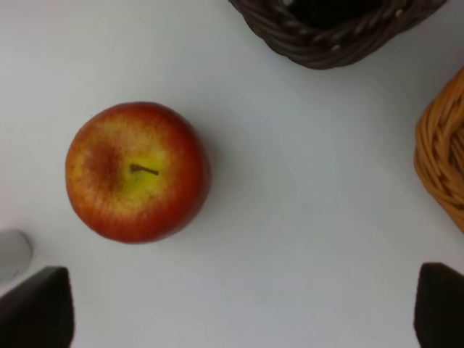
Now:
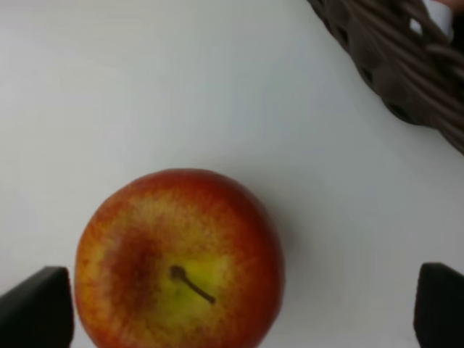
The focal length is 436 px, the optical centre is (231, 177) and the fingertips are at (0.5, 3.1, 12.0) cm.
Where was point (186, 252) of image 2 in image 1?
[138, 153]
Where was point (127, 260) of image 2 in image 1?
[100, 162]
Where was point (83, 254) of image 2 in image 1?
[70, 163]
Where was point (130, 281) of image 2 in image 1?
[104, 175]
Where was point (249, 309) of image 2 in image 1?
[182, 181]
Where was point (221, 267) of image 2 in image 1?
[161, 158]
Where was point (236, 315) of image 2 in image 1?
[174, 185]
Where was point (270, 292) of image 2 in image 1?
[196, 171]
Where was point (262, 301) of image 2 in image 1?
[191, 176]
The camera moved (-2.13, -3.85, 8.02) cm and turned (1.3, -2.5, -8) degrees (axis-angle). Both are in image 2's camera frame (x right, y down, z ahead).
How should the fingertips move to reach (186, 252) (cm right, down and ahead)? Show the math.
Same point in image 1: (138, 153)
Lens distortion: small
Without the rotation = (138, 153) rotated by (-1.3, 2.5, 8) degrees = (161, 152)
Parallax in y = 152 - 252 = -100 px
Pixels from centre = 152 - 177 = -25 px
Depth = (focal length × move down - pixels from centre × move ahead) / parallax = (436 × (-3.85) - (-25) × 8.02) / (-100) = (-1678.6 - (-200.5)) / (-100) = -1478.1 / (-100) = 14.8 cm
Right of the camera = (x - centre x) × depth / focal length = (186 - 231) × 14.8 / 436 = -1.5 cm
Down from the camera = (y - centre y) × depth / focal length = (252 - 177) × 14.8 / 436 = 2.5 cm
From the fingertips = (right, down, depth) - fingertips = (-1.5, 2.5, 14.8) - (0.5, 3.1, 12.0) = (-2.0, -0.6, 2.8) cm
Between the fingers? no
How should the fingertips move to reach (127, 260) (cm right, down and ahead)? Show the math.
Same point in image 1: (100, 162)
Lens distortion: small
Without the rotation = (100, 162) rotated by (-1.3, 2.5, 8) degrees = (123, 155)
Parallax in y = 155 - 260 = -105 px
Pixels from centre = 155 - 177 = -22 px
Depth = (focal length × move down - pixels from centre × move ahead) / parallax = (436 × (-3.85) - (-22) × 8.02) / (-105) = (-1678.6 - (-176.44)) / (-105) = -1502.16 / (-105) = 14.3 cm
Right of the camera = (x - centre x) × depth / focal length = (127 - 231) × 14.3 / 436 = -3.4 cm
Down from the camera = (y - centre y) × depth / focal length = (260 - 177) × 14.3 / 436 = 2.7 cm
From the fingertips = (right, down, depth) - fingertips = (-3.4, 2.7, 14.3) - (0.5, 3.1, 12.0) = (-3.9, -0.4, 2.3) cm
Between the fingers? no
